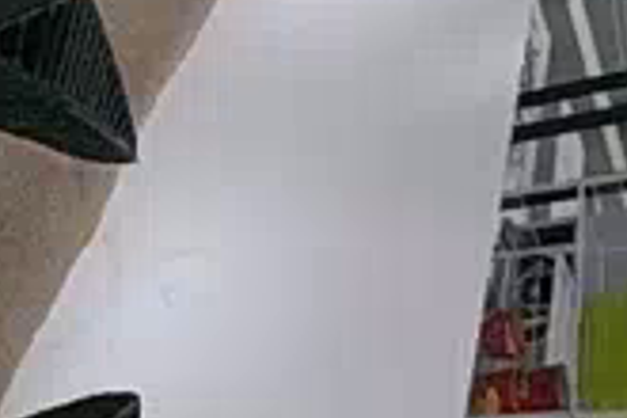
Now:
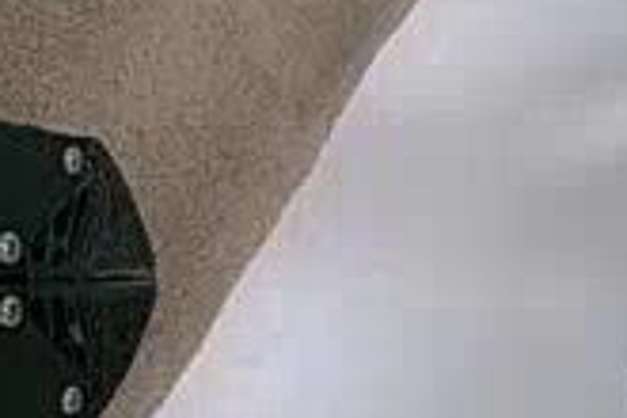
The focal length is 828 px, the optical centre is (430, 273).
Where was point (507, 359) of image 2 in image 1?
[329, 321]
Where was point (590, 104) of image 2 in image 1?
[433, 74]
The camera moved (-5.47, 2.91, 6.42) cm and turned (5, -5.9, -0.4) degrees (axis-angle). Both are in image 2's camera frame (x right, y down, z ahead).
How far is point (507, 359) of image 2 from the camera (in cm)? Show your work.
Same point in image 1: (329, 321)
Lens distortion: small
Without the rotation = (329, 321) rotated by (-5, 5.9, 0.4) degrees = (414, 393)
Shift in x = 414 - 507 = -93 px
Pixels from centre = 414 - 430 = -16 px
Depth = (focal length * move right - pixels from centre * move ahead) / shift = (828 * (-5.47) - (-16) * 6.42) / (-93) = (-4529.16 - (-102.72)) / (-93) = -4426.44 / (-93) = 47.6 cm
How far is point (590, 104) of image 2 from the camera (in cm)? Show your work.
Same point in image 1: (433, 74)
Lens distortion: small
Without the rotation = (433, 74) rotated by (-5, 5.9, 0.4) degrees = (519, 149)
Shift in x = 519 - 590 = -71 px
Pixels from centre = 519 - 430 = 89 px
Depth = (focal length * move right - pixels from centre * move ahead) / shift = (828 * (-5.47) - 89 * 6.42) / (-71) = (-4529.16 - 571.38) / (-71) = -5100.54 / (-71) = 71.8 cm
